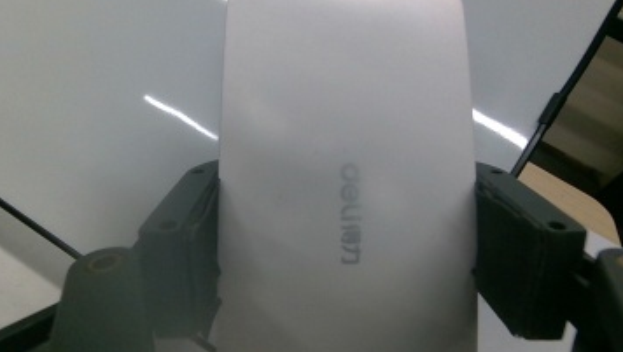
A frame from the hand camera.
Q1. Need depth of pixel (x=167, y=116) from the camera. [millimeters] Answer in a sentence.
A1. From where the picture was taken, pixel (x=167, y=116) is about 149 millimeters away.

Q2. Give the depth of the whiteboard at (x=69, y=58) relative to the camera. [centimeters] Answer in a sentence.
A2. Looking through the camera, the whiteboard at (x=69, y=58) is about 15.3 centimeters away.

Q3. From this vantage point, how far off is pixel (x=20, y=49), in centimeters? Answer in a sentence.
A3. The depth of pixel (x=20, y=49) is 15.5 centimeters.

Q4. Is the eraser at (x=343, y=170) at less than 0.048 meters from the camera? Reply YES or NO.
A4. NO.

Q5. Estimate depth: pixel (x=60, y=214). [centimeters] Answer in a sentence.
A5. The range from the camera to pixel (x=60, y=214) is 15.5 centimeters.

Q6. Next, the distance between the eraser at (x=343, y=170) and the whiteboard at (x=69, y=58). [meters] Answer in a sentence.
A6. The real-world distance between the eraser at (x=343, y=170) and the whiteboard at (x=69, y=58) is approximately 0.135 meters.

